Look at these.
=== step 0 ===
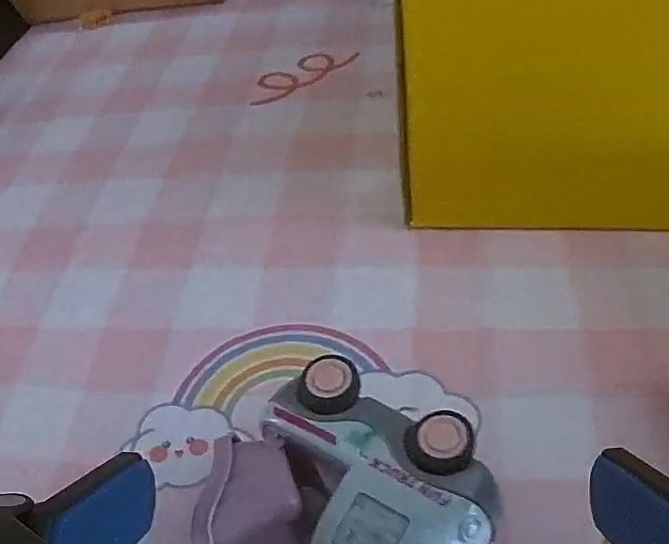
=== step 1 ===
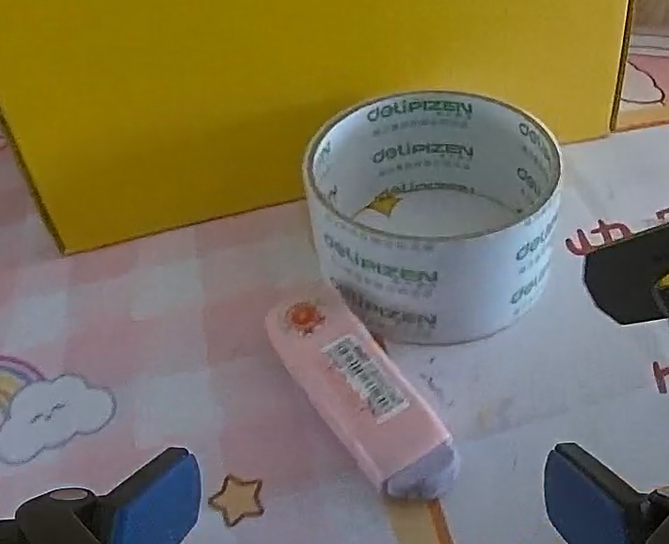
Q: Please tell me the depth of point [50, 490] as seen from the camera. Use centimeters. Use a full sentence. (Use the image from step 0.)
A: Point [50, 490] lies at roughly 18.8 cm from the camera.
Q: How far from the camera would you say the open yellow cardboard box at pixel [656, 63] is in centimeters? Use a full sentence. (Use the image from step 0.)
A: The image puts the open yellow cardboard box at pixel [656, 63] at a depth of 18.6 cm.
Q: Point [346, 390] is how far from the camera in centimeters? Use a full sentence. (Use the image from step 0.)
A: The distance from the camera to point [346, 390] is 15.3 cm.
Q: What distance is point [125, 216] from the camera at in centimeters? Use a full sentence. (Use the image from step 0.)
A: The image puts point [125, 216] at a depth of 27.0 cm.
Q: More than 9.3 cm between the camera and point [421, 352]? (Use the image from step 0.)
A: yes
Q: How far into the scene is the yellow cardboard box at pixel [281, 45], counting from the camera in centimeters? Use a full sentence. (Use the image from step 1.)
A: From where the picture was taken, the yellow cardboard box at pixel [281, 45] is about 22.6 cm away.
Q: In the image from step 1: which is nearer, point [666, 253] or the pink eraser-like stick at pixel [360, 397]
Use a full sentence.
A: Comparing how far point [666, 253] and the pink eraser-like stick at pixel [360, 397] are from the camera, the nearer is point [666, 253].
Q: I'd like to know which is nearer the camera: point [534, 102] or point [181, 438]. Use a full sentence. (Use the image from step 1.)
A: Point [534, 102] and point [181, 438] differ in depth, and the closer of them is point [181, 438].
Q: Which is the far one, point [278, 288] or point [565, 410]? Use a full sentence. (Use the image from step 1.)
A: Of the pair point [278, 288] and point [565, 410], the one farther out is point [278, 288].
